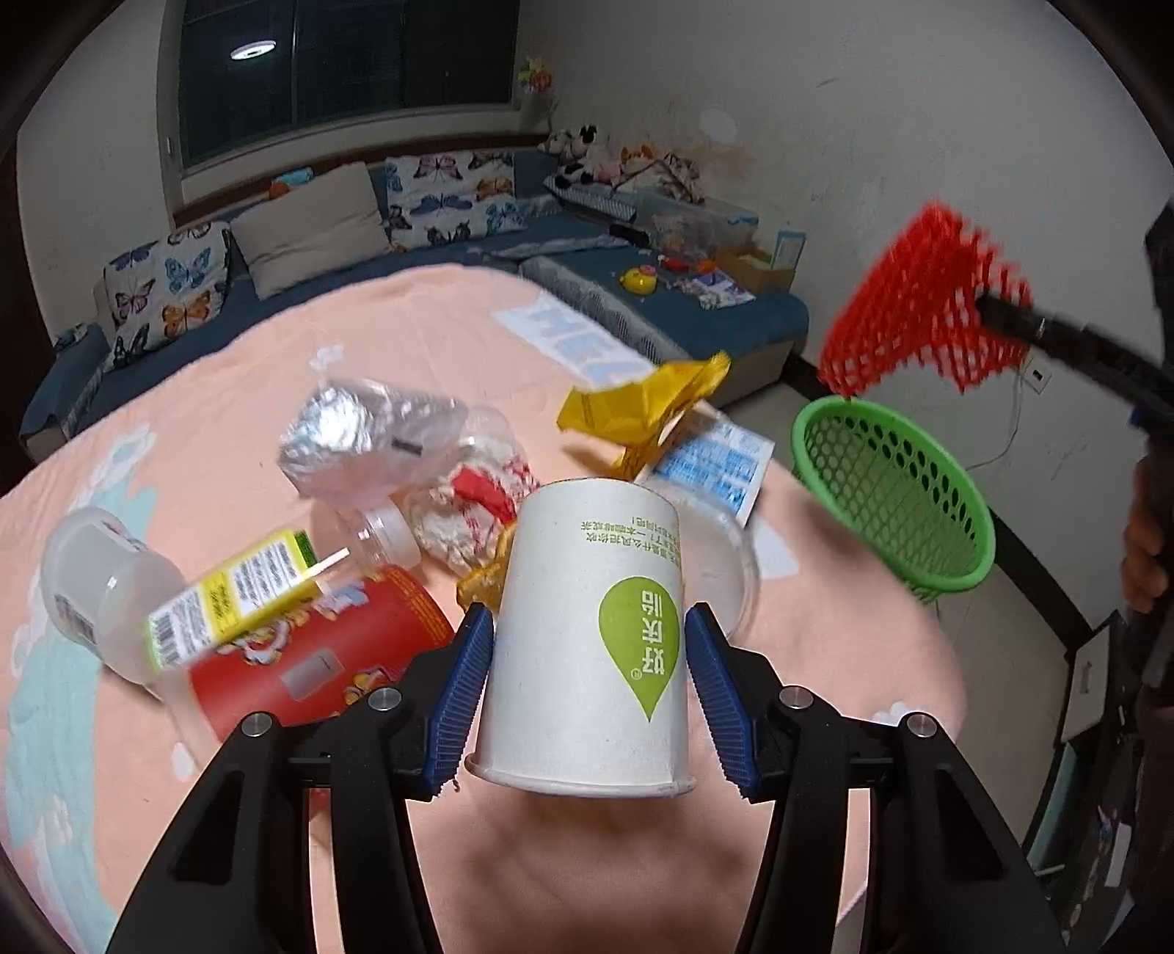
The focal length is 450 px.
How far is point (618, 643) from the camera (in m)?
0.101
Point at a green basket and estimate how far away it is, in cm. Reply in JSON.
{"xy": [870, 465], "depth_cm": 50.5}
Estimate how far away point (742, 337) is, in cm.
122.1
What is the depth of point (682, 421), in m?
0.280
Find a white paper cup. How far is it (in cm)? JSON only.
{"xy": [585, 693], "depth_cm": 9.4}
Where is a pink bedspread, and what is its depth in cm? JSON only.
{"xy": [519, 872], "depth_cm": 14.0}
